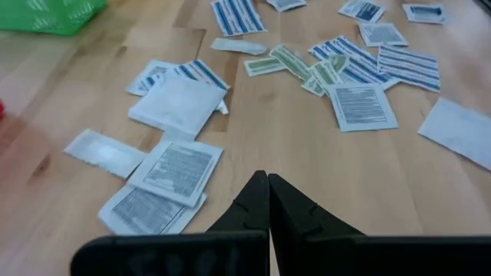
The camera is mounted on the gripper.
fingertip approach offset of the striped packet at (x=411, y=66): 16.6 cm
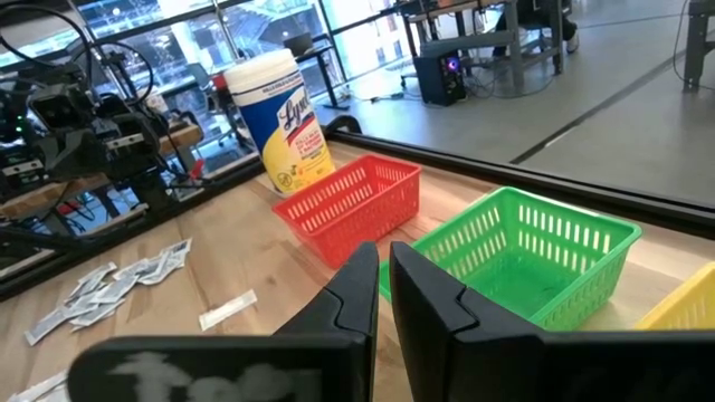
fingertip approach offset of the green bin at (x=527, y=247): 18.1 cm
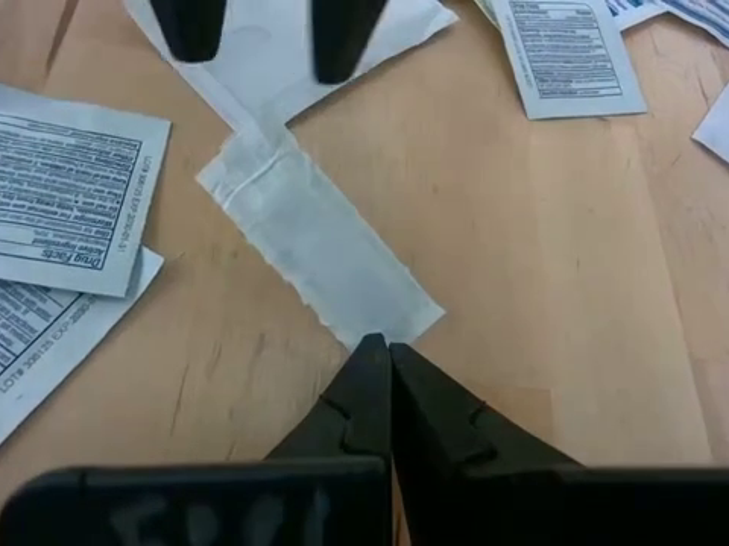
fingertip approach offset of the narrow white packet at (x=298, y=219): 2.0 cm
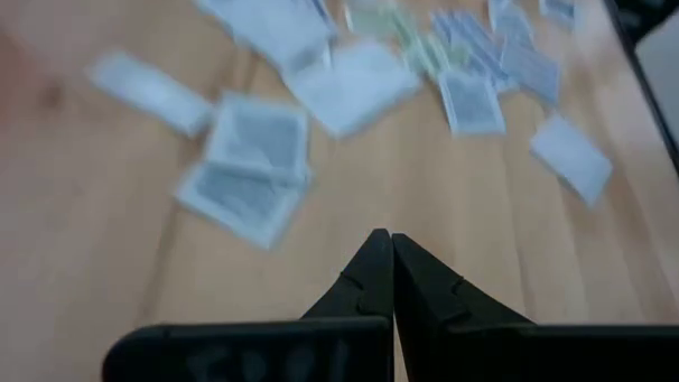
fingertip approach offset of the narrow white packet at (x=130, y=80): 9.7 cm
